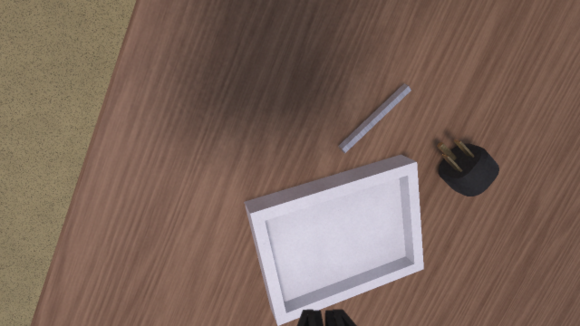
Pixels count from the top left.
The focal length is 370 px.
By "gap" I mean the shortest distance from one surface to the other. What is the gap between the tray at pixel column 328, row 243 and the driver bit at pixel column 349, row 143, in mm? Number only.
14
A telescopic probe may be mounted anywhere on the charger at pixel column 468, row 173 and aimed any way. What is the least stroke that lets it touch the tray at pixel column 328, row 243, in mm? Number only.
19
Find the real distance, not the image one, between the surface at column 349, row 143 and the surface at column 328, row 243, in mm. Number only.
71
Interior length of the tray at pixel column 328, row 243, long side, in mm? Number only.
100
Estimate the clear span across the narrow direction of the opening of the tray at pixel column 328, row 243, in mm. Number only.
72
